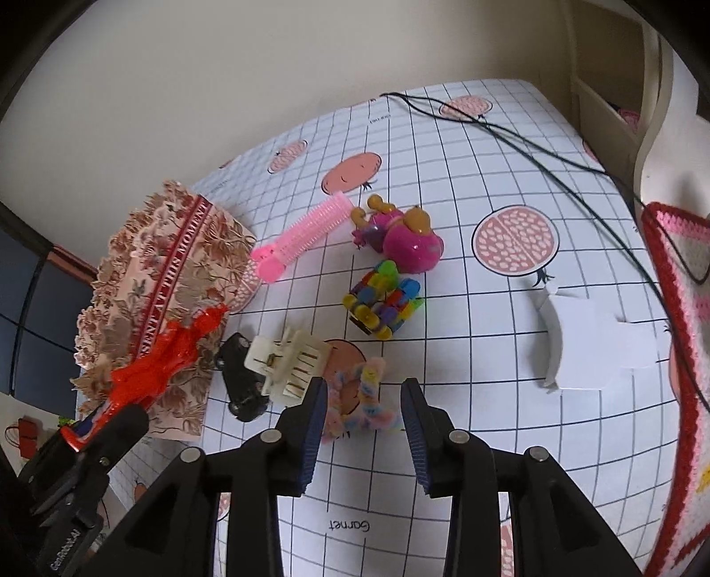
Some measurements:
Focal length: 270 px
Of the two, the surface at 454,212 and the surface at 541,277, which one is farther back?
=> The surface at 454,212
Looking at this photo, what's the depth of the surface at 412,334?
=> About 17.7 cm
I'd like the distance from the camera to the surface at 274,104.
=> About 36.3 cm
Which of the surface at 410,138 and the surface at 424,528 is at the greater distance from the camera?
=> The surface at 410,138
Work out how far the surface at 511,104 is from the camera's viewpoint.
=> About 22.2 cm
